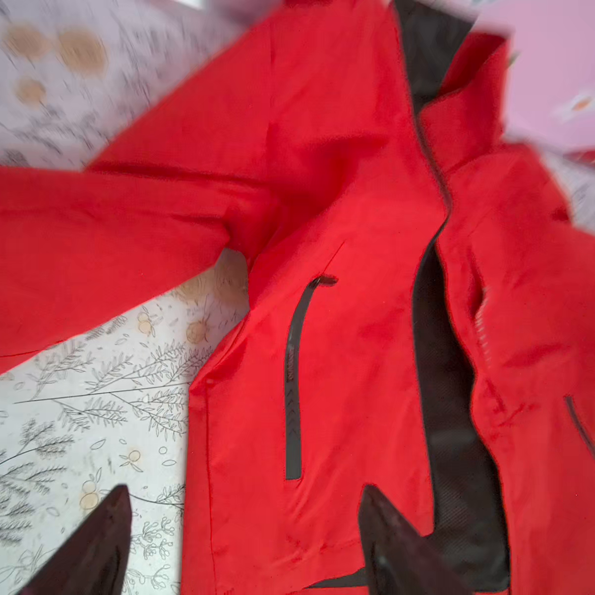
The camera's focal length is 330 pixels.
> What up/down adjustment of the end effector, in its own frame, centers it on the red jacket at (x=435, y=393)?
Down by 152 millimetres.
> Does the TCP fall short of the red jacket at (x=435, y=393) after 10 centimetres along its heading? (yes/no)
Yes.
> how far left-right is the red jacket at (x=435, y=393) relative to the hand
Right by 194 millimetres.
